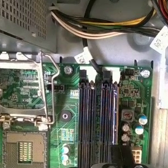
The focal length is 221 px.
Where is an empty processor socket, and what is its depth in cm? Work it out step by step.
Position in the image: (24, 150)
Edge pixels: (4, 152), (46, 153)
Size in the image = √((46 − 4)² + (153 − 152)²) = 42 px
Actual size ≈ 4.0 cm
Depth = focal length × actual size ÷ size in the image = 221 × 4.0 ÷ 42 = 21.0 cm
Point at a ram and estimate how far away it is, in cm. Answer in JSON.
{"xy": [115, 109], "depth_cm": 19.8}
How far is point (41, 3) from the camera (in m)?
0.159
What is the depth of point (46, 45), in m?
0.175
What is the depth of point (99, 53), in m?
0.213
